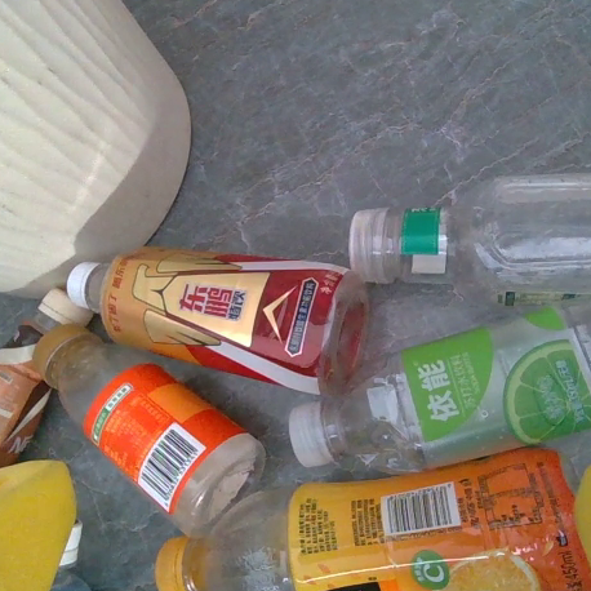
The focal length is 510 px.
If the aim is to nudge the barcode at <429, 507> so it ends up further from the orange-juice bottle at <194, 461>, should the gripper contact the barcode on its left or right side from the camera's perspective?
Left
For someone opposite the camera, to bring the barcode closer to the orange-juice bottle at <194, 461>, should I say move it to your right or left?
Right
